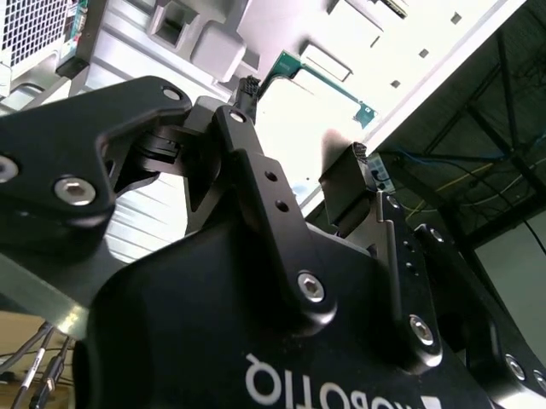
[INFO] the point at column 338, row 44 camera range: 335 millimeters
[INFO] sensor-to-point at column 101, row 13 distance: 316 millimeters
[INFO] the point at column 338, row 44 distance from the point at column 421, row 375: 327 millimeters
